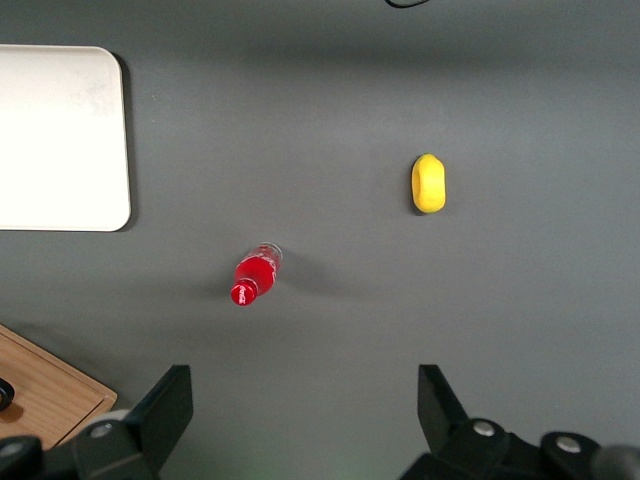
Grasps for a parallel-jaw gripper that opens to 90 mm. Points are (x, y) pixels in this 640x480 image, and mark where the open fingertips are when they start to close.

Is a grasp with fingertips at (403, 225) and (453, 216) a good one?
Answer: No

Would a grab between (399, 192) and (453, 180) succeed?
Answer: Yes

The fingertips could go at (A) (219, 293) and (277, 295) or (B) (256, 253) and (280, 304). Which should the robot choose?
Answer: A

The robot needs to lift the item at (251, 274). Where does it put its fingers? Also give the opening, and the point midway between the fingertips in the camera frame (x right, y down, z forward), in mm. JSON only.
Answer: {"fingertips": [[240, 258], [261, 311]], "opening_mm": 69, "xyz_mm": [-87, 53, 457]}

